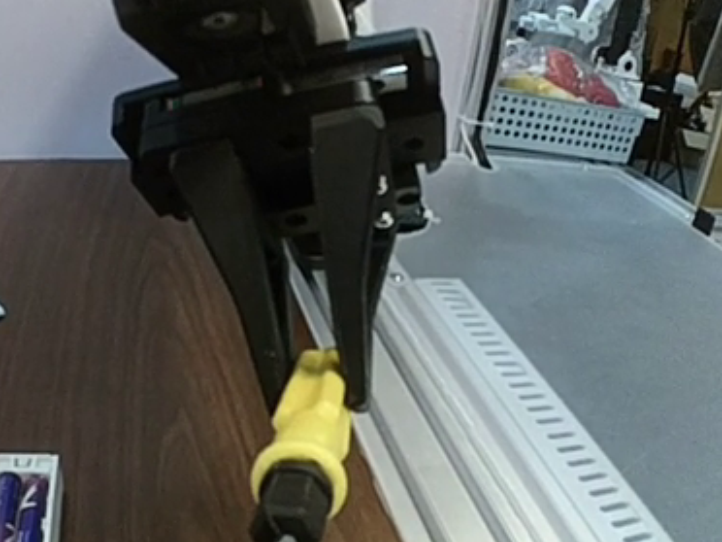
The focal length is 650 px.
<question>Is pixel [408, 348] less than 60 centimeters out from the lens? (yes/no)</question>
<answer>Yes</answer>
<question>distance from camera to pixel [14, 6]?</question>
<answer>57.5 centimeters</answer>
<question>Give the depth of pixel [567, 166] relative to the camera.</question>
<answer>83.8 centimeters</answer>
<question>Find the depth of pixel [505, 344].</question>
<answer>41.7 centimeters</answer>
